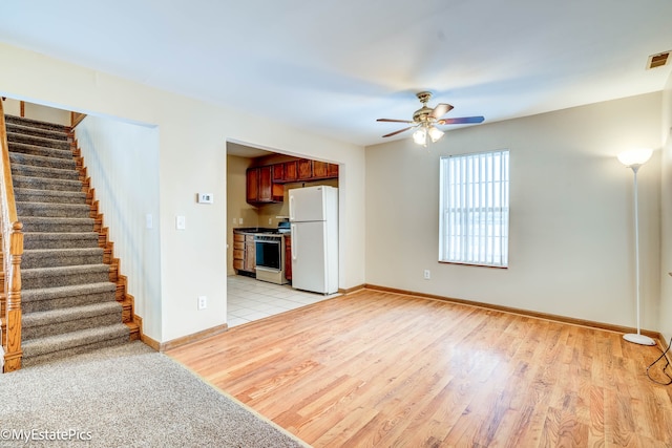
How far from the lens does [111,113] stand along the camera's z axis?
8.38 ft

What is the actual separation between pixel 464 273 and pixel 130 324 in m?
3.98

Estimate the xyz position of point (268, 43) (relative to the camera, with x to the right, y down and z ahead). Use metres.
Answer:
(-0.46, -1.23, 2.13)

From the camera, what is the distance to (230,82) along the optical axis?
8.96 feet

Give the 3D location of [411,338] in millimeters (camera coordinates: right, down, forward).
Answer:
(747, 1139, 3117)

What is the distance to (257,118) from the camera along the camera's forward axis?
3.62m

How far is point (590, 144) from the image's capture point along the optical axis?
335 centimetres

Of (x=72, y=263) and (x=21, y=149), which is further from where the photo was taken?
(x=21, y=149)

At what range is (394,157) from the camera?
4.88 meters

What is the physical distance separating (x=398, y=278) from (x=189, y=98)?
366 cm

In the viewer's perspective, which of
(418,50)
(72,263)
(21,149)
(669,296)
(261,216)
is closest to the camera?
(418,50)

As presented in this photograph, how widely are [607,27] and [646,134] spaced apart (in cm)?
177

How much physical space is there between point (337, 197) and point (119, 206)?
2.88 meters

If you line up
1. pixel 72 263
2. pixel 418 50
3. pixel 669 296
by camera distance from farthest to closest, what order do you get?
pixel 72 263
pixel 669 296
pixel 418 50

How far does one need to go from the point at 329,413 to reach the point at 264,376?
0.68m

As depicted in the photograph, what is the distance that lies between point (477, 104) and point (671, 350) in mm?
2721

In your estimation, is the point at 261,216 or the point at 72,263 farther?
the point at 261,216

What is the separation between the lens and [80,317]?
2.96 metres

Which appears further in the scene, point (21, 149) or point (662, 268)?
point (21, 149)

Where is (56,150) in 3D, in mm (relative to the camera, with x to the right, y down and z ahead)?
(-4134, -1086, 4629)

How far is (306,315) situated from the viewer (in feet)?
12.7

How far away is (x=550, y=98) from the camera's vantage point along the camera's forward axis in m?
3.15

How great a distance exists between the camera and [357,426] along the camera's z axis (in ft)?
5.91
